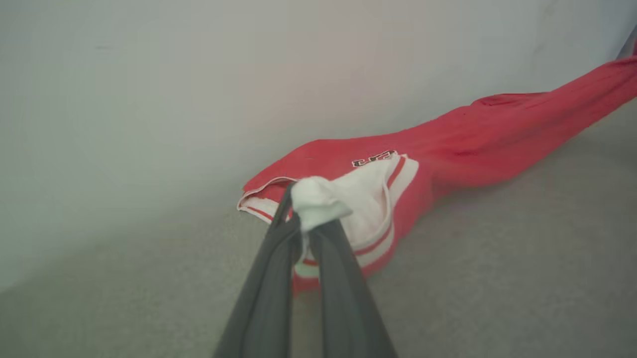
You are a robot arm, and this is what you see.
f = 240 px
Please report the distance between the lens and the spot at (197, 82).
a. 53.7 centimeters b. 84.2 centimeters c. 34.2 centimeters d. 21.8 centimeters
c. 34.2 centimeters
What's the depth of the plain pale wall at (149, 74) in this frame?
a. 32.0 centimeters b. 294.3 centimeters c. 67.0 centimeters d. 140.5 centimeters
a. 32.0 centimeters
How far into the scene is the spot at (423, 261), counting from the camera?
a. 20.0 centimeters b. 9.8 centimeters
a. 20.0 centimeters
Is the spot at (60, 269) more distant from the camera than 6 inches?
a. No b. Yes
b. Yes
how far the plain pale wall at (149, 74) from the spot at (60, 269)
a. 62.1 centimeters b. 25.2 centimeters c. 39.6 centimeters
b. 25.2 centimeters
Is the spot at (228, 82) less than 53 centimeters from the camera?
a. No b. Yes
b. Yes
